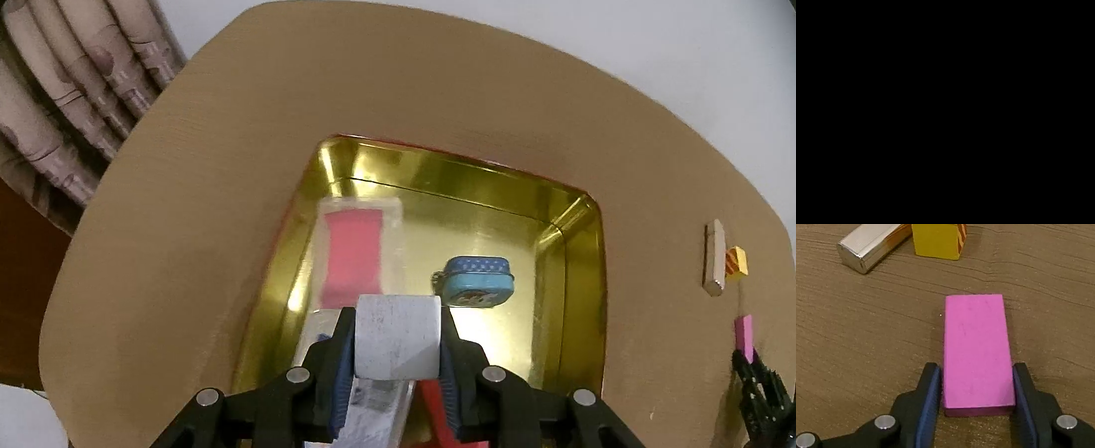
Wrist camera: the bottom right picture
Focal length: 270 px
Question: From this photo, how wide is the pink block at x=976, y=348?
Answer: 3.0cm

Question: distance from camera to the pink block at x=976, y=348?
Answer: 12.0cm

